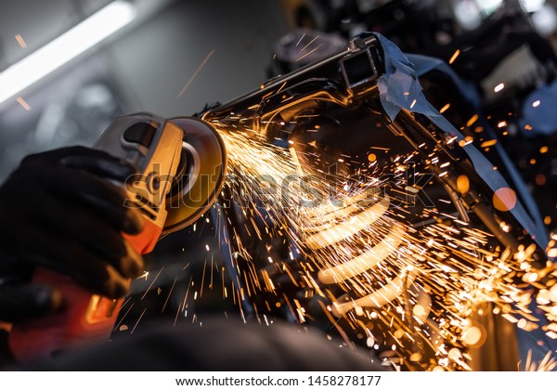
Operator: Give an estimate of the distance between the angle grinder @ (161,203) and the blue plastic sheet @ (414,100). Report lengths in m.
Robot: 0.312 meters
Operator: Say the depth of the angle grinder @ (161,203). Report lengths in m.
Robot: 0.624 meters
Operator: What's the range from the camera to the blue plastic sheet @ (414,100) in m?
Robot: 0.717 meters
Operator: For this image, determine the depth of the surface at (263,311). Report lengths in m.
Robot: 0.951 meters
